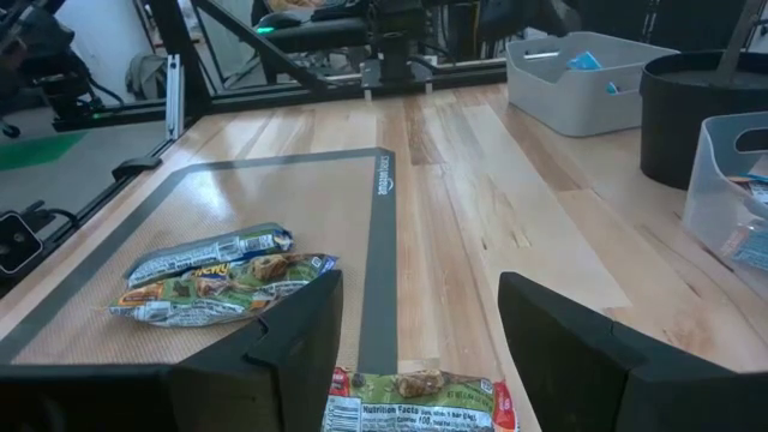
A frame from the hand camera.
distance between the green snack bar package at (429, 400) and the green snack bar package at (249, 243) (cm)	19
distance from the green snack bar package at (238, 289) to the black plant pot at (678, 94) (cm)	38
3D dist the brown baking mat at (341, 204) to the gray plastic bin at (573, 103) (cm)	30
